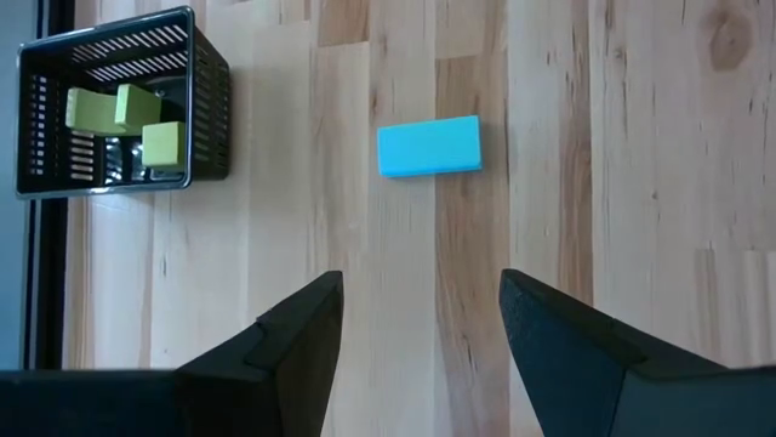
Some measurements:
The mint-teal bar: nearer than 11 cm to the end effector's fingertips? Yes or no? no
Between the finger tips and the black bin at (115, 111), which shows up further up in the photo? the black bin at (115, 111)
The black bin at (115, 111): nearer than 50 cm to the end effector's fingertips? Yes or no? yes
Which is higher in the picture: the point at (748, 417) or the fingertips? the fingertips
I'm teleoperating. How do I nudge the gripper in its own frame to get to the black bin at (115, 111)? 22.3 cm left / 3.4 cm up / 21.4 cm forward
